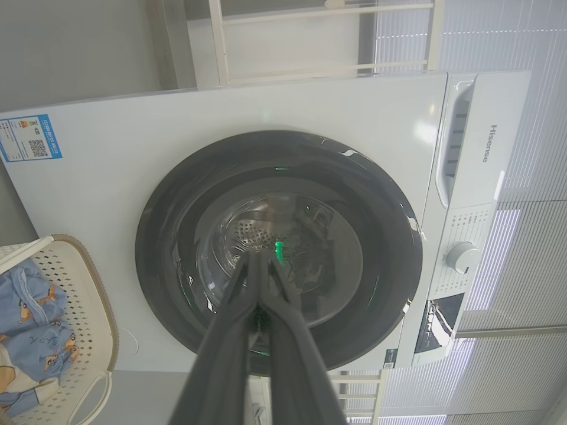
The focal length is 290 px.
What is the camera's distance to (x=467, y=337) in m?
1.694

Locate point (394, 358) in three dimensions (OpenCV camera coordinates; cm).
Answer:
(22.8, 30.1, 61.8)

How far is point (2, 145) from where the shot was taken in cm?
41.2

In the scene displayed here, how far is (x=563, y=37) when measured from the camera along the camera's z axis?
1.039 metres

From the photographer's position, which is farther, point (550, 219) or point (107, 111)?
point (550, 219)

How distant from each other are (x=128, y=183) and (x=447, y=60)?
1.199 metres

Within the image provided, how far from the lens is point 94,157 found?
1.371 ft

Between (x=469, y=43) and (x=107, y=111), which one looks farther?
(x=469, y=43)

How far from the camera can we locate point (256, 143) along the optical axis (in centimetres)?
38.2

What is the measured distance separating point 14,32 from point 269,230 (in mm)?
586

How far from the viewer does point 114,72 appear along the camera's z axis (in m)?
0.742

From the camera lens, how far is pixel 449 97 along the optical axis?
1.251 feet

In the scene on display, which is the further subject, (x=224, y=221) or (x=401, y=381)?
(x=401, y=381)

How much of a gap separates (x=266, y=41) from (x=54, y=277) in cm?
103.4

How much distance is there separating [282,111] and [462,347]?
1908 mm

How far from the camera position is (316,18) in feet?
3.424

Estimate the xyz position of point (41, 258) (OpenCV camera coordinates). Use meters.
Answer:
(-0.397, 0.076, 0.448)

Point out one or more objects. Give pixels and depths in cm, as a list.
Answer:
- dial [462, 257]: 48.6 cm
- door [360, 176]: 40.0 cm
